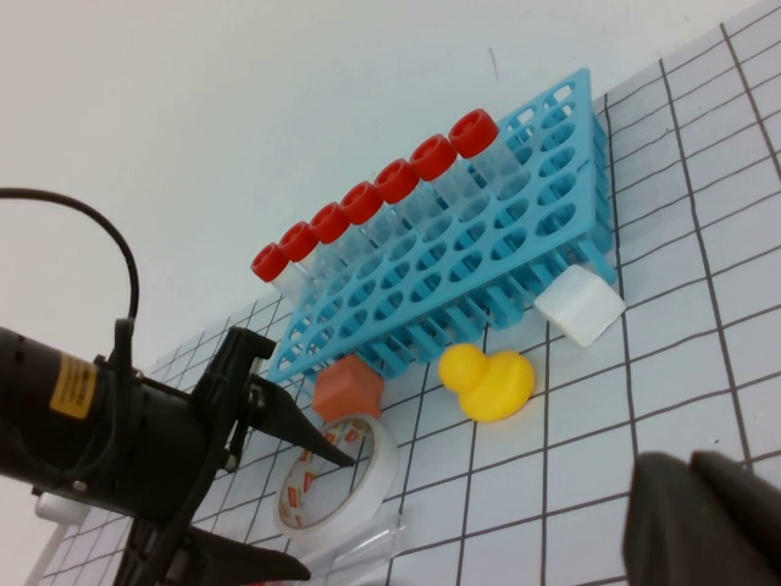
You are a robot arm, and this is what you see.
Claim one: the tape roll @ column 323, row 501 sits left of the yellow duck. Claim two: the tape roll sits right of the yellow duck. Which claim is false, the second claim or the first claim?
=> the second claim
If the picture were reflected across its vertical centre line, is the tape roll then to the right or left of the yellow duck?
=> right
